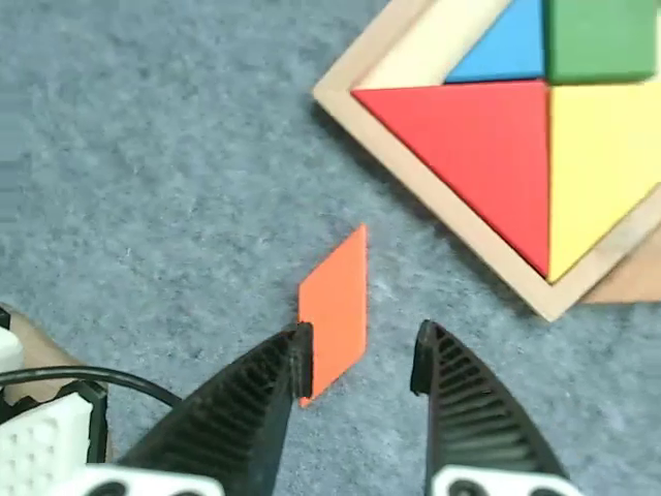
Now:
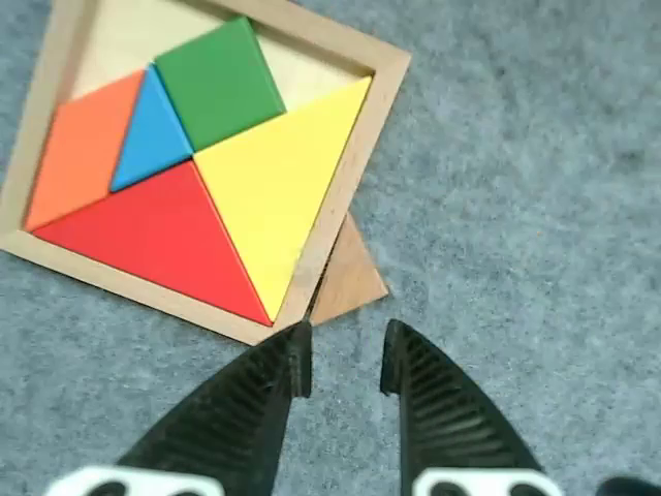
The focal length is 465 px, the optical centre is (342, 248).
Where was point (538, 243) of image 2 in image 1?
out of view
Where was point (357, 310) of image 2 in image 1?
[631, 307]
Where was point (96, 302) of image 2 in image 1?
[371, 194]
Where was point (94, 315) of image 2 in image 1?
[363, 208]
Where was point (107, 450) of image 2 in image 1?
hidden
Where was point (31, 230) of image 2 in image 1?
[355, 94]
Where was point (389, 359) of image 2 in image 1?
on the gripper
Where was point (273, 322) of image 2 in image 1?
[553, 282]
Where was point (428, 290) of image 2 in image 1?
out of view
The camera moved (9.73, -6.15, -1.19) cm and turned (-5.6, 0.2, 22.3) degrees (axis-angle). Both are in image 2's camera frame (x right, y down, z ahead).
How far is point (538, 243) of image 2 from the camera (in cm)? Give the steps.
Match in image 1: out of view, so can't triangulate
Depth by eye ≈ 17.7 cm
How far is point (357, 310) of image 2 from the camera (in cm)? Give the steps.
Match in image 1: (631, 307)
Lens distortion: small
Corrected for the turn = (631, 307) rotated by (5.6, -0.2, -22.3) degrees = (622, 149)
Parallax in x = 622 − 357 = 265 px
Pixels from centre = 622 − 342 = 280 px
Depth = (focal length × move right − pixels from centre × move ahead) / parallax = (465 × 9.73 − 280 × (-1.19)) / 265 = (4524.45 − (-333.2)) / 265 = 4857.65 / 265 = 18.3 cm
